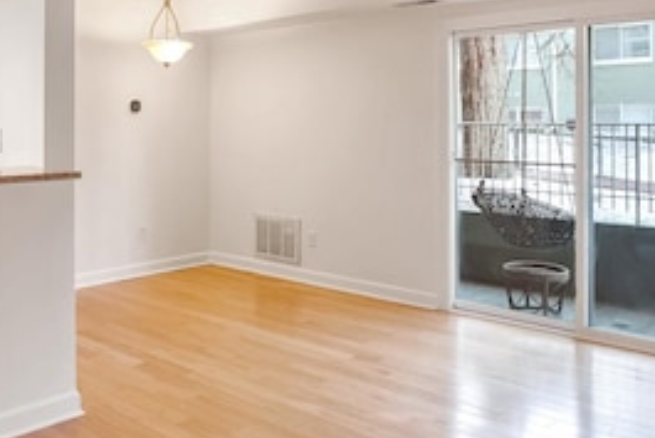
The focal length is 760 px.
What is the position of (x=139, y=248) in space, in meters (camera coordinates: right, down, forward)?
(-1.74, 0.28, 6.84)

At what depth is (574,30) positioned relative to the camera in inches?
204

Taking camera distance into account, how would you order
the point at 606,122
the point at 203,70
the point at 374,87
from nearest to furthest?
the point at 606,122
the point at 374,87
the point at 203,70

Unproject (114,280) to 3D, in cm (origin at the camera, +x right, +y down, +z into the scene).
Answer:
(-190, 55, 655)

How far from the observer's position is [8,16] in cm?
315

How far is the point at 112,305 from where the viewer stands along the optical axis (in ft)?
18.7

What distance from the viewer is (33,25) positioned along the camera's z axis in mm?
3214

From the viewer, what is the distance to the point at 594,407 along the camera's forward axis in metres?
3.87

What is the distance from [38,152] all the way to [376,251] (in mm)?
3472

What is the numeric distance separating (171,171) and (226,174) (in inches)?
21.5

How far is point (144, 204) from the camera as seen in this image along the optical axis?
6.87 m

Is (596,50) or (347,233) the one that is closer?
(596,50)

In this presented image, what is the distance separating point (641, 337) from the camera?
4.90m

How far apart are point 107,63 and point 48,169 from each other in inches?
137

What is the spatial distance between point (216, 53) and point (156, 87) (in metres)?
0.78

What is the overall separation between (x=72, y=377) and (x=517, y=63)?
3.68m

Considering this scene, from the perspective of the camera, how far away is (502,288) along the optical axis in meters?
5.69

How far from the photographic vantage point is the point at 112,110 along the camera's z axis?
6534 mm

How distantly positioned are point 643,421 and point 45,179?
2.90 m

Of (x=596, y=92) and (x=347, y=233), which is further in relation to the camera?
(x=347, y=233)

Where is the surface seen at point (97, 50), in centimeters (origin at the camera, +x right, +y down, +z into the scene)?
(-196, -142, 635)

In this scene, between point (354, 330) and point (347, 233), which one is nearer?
point (354, 330)

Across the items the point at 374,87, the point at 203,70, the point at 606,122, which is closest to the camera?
the point at 606,122
